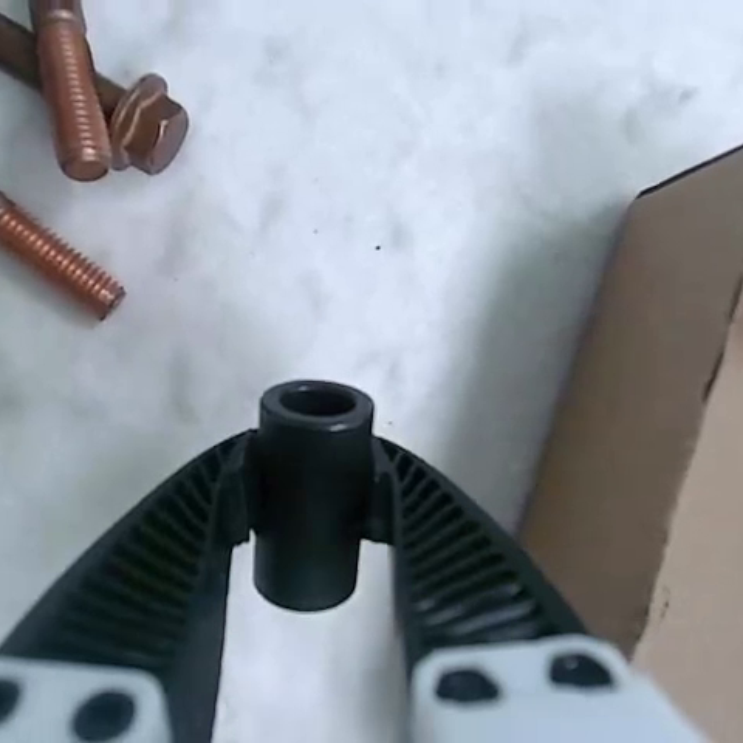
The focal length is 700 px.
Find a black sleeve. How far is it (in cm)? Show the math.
Pixel: (308, 511)
Edges: (312, 381), (312, 610)
Span in the image = 610 - 381 = 229 px
True span ≈ 4.2 cm
Depth = focal length × true span / span in the image = 700 × 4.2 / 229 = 12.8 cm
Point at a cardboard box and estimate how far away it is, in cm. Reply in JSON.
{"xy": [709, 463], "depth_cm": 19.2}
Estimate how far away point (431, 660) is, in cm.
7.9
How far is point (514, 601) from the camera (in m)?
0.09
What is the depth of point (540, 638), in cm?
8.6
